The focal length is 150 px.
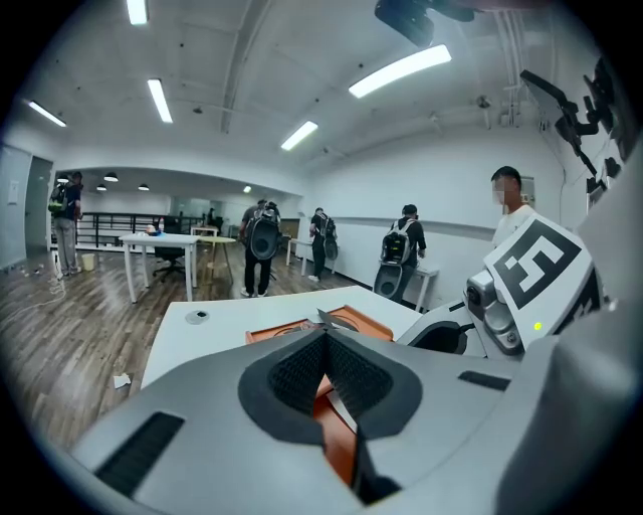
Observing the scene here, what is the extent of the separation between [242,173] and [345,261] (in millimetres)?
3574

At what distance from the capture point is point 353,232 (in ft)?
11.13

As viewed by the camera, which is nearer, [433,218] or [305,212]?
[433,218]

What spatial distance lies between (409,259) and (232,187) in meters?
5.33

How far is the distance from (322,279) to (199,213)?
14.663ft

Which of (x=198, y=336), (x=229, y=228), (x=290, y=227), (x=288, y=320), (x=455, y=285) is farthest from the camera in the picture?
(x=290, y=227)

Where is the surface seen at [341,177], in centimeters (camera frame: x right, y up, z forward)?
(44.0, 200.0, 362.7)

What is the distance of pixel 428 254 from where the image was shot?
2.17 m

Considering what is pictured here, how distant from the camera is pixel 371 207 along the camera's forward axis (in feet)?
9.81

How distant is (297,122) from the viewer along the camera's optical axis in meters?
2.63

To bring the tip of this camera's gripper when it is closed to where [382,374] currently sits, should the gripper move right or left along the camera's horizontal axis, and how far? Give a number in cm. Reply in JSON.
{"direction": "right", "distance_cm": 1.9}

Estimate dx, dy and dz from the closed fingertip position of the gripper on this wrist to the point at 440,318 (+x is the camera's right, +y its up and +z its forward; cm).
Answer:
(11.0, -1.0, 1.5)

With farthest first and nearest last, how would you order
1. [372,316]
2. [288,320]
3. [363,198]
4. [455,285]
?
[363,198] → [455,285] → [372,316] → [288,320]

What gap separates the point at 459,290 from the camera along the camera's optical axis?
1.77 m

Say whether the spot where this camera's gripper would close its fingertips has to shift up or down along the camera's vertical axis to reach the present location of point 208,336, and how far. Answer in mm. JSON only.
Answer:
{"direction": "down", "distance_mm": 124}

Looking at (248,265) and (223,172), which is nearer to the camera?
(248,265)

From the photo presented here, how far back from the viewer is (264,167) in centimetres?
379.6

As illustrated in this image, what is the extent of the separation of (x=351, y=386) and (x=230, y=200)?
5.70m

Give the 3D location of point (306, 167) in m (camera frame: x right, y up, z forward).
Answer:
(-0.548, 2.849, 4.493)

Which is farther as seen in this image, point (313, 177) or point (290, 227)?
point (290, 227)

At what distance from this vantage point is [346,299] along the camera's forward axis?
23.80 inches

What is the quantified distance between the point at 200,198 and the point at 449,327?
5758 mm

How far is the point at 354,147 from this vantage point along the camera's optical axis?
312.9cm

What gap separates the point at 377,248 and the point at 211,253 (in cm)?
414.7

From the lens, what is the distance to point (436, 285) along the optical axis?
2044mm

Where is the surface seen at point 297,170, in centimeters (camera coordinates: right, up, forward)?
(-81.5, 266.8, 436.3)

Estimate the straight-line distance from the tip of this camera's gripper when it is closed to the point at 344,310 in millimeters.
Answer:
259
